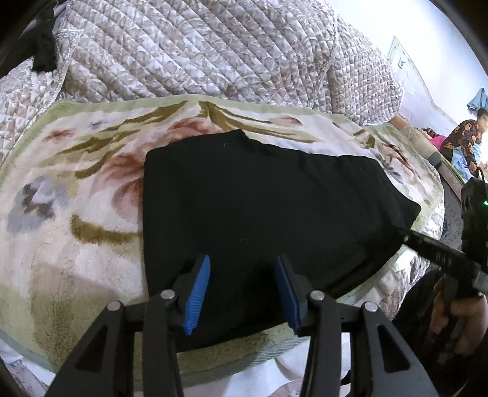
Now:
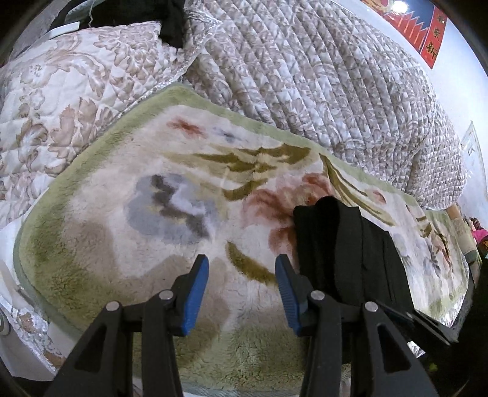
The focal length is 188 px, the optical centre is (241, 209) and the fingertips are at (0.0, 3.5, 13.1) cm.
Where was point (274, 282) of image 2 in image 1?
[107, 241]
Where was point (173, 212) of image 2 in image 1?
[31, 207]
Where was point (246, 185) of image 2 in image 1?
[103, 158]
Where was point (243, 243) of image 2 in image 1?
[85, 211]
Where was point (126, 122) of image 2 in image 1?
[12, 155]
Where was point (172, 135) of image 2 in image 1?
[43, 147]
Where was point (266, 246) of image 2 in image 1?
[107, 206]
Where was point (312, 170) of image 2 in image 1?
[183, 117]
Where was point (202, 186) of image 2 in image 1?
[58, 176]
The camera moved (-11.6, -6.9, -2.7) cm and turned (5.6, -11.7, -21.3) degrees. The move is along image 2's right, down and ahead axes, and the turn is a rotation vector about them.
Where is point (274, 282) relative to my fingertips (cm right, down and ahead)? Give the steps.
Same point in image 1: (107, 241)
Lens distortion: too large to triangulate
Depth by eye ≈ 16.7 cm
Right of the camera ≈ 3.1 cm
Down from the camera ≈ 7.0 cm
From the fingertips = (right, down, depth) − fingertips = (3.1, 7.0, 16.7) − (0.0, 3.5, 13.1) = (3.1, 3.5, 3.6) cm
Between the fingers? no
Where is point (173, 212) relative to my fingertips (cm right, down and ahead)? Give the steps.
Same point in image 1: (31, 207)
Lens distortion: too large to triangulate
Depth by eye ≈ 17.3 cm
Right of the camera ≈ -6.5 cm
Down from the camera ≈ 0.3 cm
From the fingertips = (right, down, depth) − fingertips = (-6.5, 0.3, 17.3) − (0.0, 3.5, 13.1) = (-6.5, -3.2, 4.2) cm
Between the fingers? no
